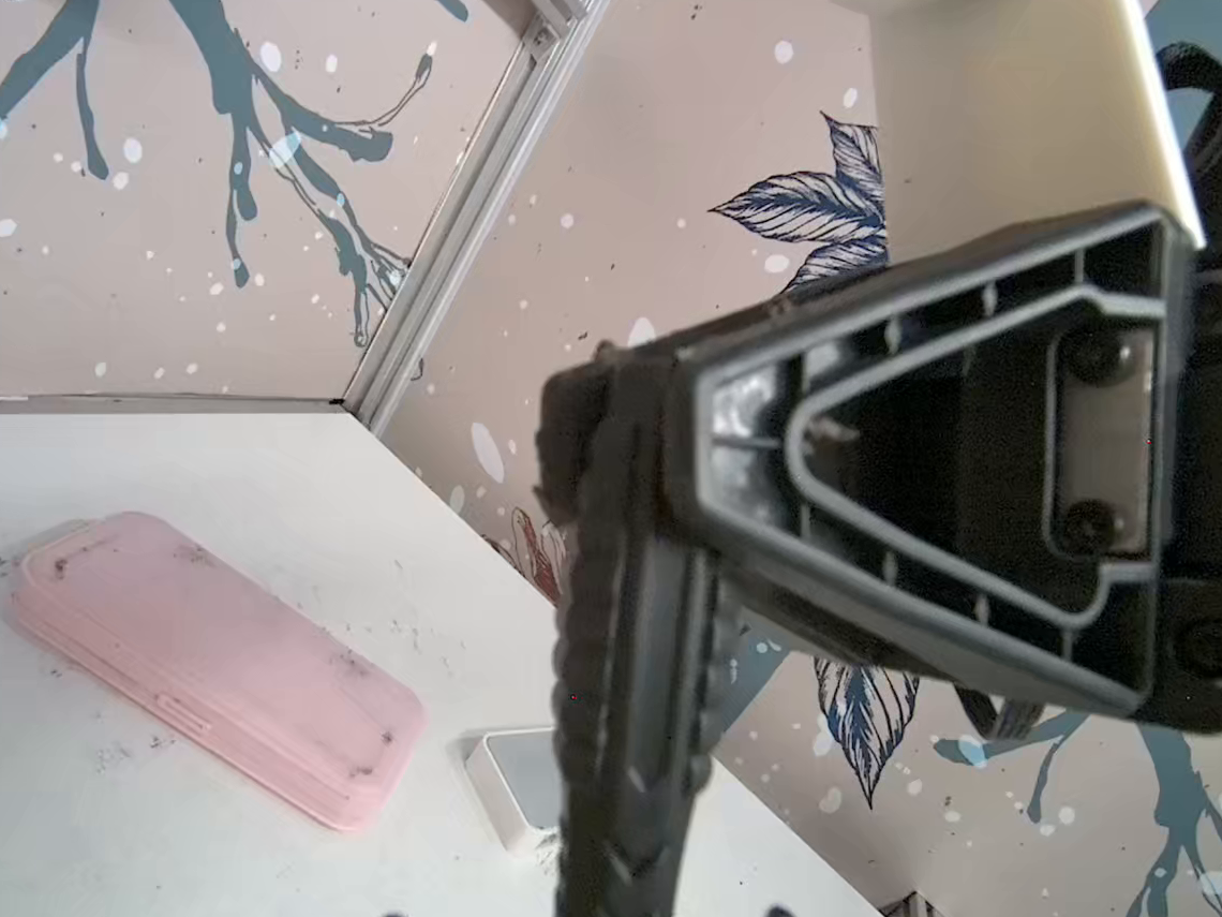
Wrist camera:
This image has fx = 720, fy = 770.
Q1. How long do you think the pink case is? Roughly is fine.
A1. Roughly 21 cm.

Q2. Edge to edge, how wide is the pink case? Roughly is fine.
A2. Roughly 9 cm.

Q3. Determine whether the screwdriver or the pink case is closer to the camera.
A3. The screwdriver.

